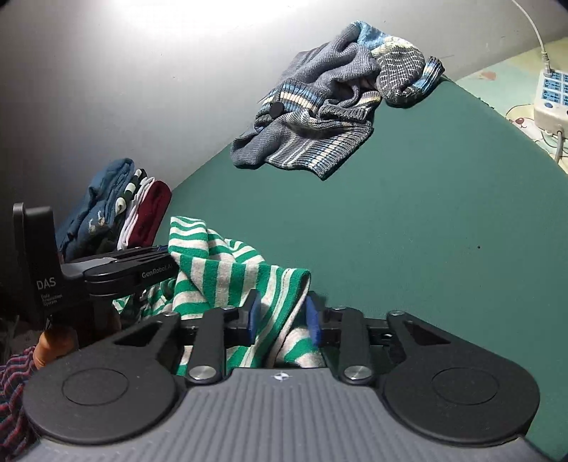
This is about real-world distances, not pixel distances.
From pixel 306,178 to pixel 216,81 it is 32 cm.
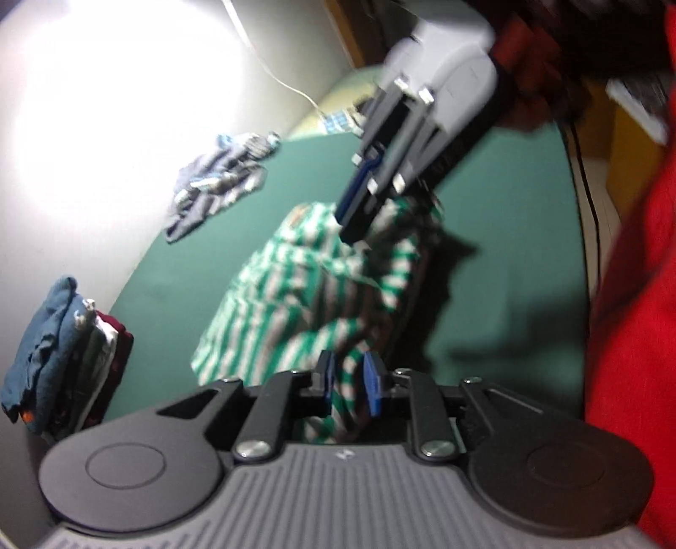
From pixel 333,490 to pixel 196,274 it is 50 cm.
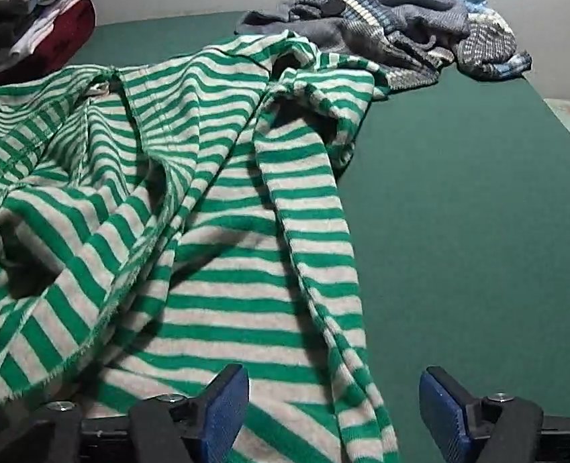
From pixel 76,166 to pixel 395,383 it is 25 cm.
